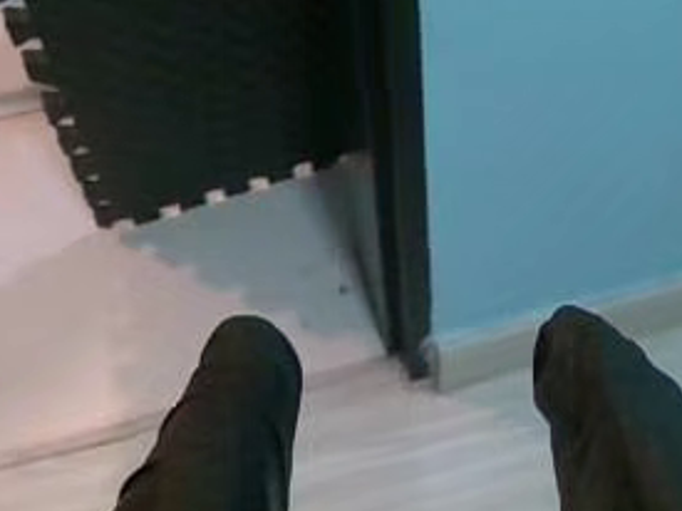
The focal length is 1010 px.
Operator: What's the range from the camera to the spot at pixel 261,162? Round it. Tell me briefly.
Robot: Maybe 103cm.
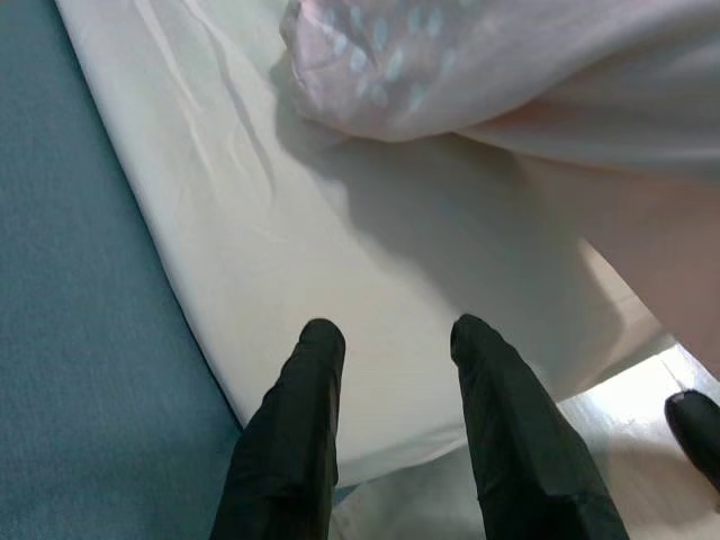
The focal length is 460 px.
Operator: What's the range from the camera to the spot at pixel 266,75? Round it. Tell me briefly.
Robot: Maybe 37cm.
